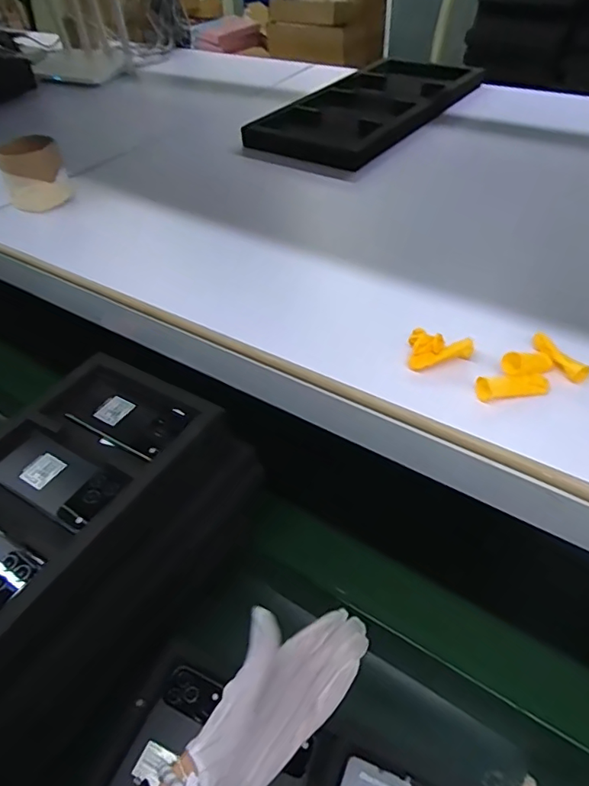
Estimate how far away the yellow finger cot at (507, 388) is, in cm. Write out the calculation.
Opposite edges: (474, 390), (549, 386)
Physical size ≈ 6.2 cm
Size in the image = sqrt((549 - 474)^2 + (390 - 386)^2) = 75 px
Focal length ≈ 530 px
Distance from the camera = focal length * physical size / size in the image = 530 * 6.2 / 75 = 43.8 cm
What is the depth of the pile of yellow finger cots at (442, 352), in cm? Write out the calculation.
Opposite edges: (408, 339), (473, 353)
Physical size ≈ 5.9 cm
Size in the image = sqrt((473 - 408)^2 + (353 - 339)^2) = 66 px
Distance from the camera = focal length * physical size / size in the image = 530 * 5.9 / 66 = 47.4 cm
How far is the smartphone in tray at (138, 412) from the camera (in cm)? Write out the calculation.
Opposite edges: (82, 391), (177, 437)
Physical size ≈ 13.2 cm
Size in the image = sqrt((177 - 82)^2 + (437 - 391)^2) = 106 px
Distance from the camera = focal length * physical size / size in the image = 530 * 13.2 / 106 = 66.0 cm
